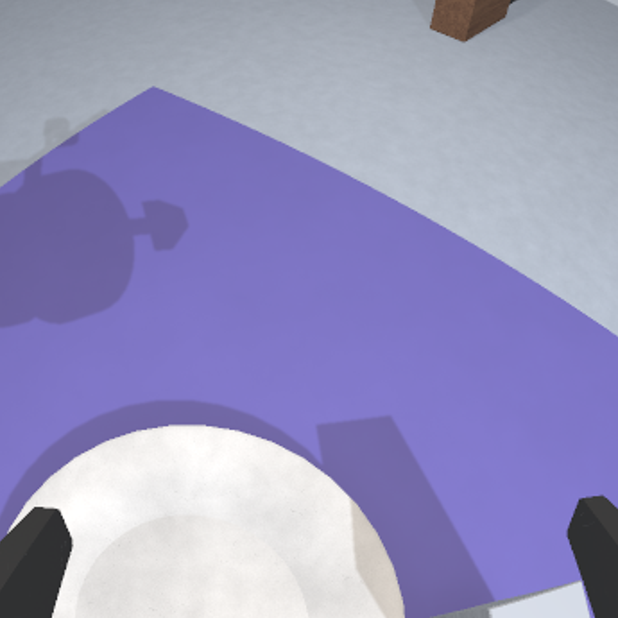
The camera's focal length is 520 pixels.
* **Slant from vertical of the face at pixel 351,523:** 70 deg
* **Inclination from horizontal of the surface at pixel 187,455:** 21 deg
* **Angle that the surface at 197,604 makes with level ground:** 0 deg
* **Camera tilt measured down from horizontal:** 55 deg
